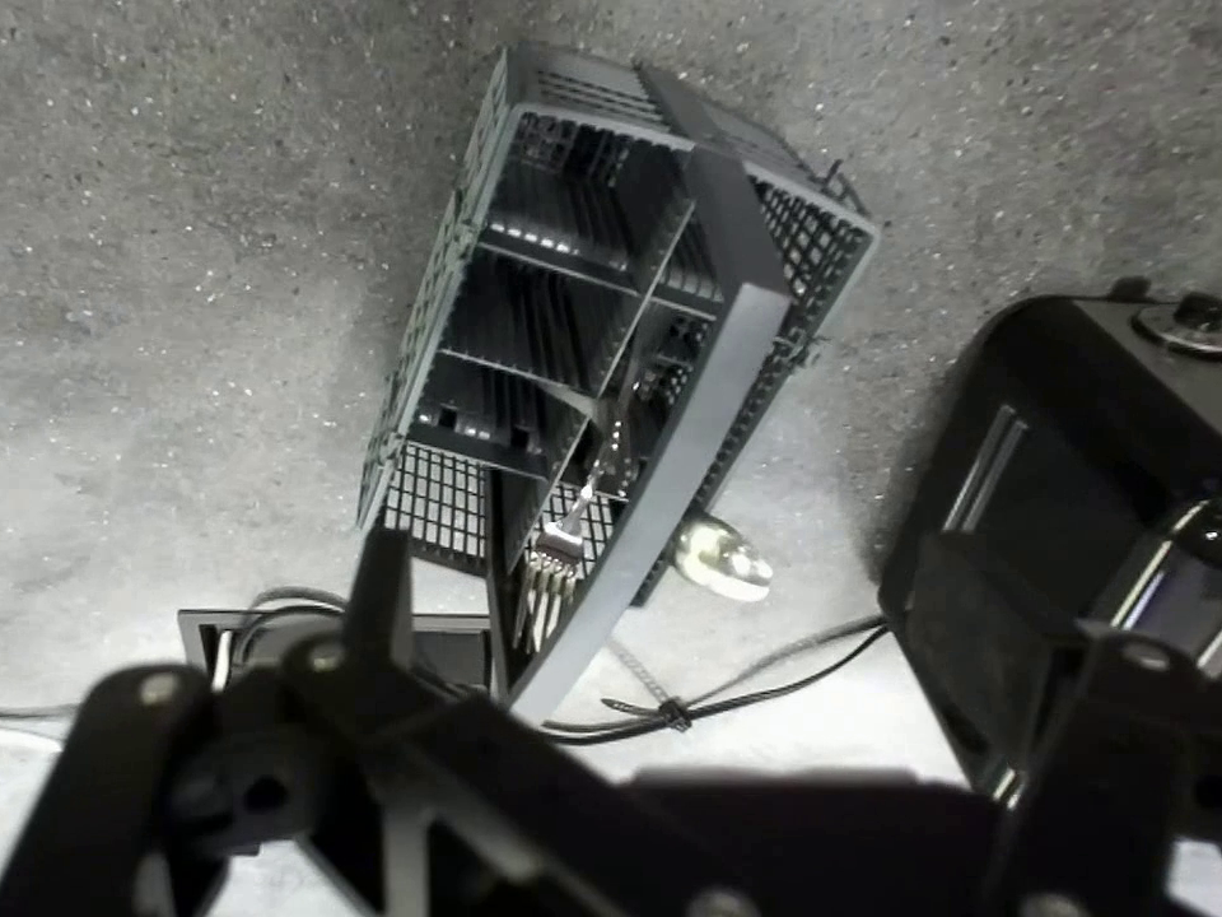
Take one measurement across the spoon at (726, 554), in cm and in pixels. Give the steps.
Actual size ≈ 3.0 cm
Opposite edges: (709, 590), (738, 533)
Size in the image = √((738 − 709)² + (590 − 533)²) = 64 px
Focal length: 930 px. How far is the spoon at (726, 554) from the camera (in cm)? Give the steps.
Depth = focal length × actual size ÷ size in the image = 930 × 3.0 ÷ 64 = 43.6 cm
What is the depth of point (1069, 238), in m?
0.487
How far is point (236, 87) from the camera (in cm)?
42.9
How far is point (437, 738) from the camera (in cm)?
9.2
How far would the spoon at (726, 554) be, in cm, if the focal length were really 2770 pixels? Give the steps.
Depth = focal length × actual size ÷ size in the image = 2770 × 3.0 ÷ 64 = 129.8 cm
